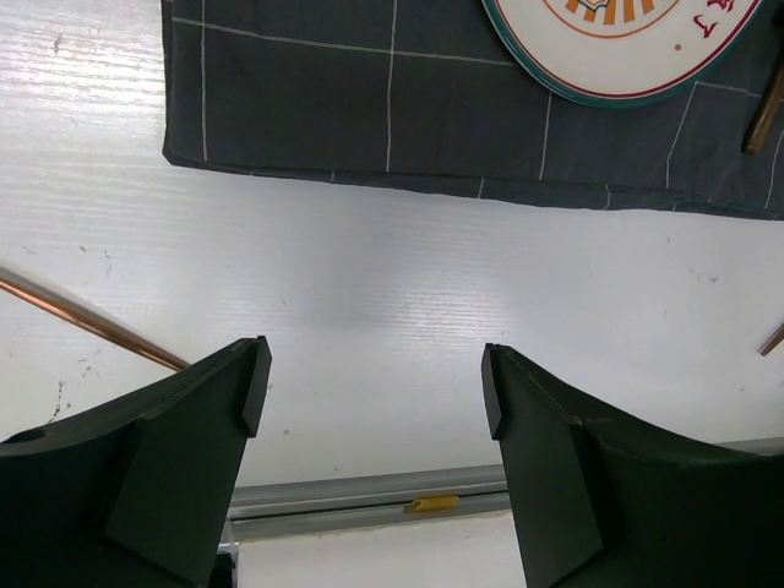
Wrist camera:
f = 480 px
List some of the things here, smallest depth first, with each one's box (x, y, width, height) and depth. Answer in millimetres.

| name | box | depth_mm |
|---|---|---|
| copper rod | [0, 266, 189, 105] | 264 |
| black checkered cloth | [162, 0, 622, 219] | 264 |
| white plate | [483, 0, 279, 107] | 277 |
| yellow plastic piece | [405, 496, 54, 17] | 393 |
| copper rod | [760, 325, 24, 31] | 422 |

